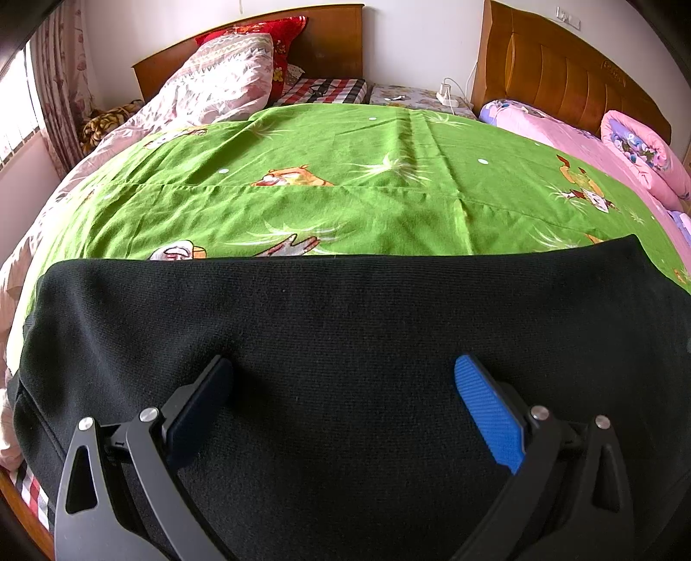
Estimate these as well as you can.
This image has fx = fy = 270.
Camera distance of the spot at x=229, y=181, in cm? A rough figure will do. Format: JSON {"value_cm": 21}
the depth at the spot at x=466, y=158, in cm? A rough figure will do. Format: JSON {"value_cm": 25}
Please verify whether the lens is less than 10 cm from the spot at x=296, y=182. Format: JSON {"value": false}
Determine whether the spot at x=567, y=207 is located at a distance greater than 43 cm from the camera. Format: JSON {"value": false}
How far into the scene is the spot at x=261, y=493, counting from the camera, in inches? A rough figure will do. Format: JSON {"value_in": 3}
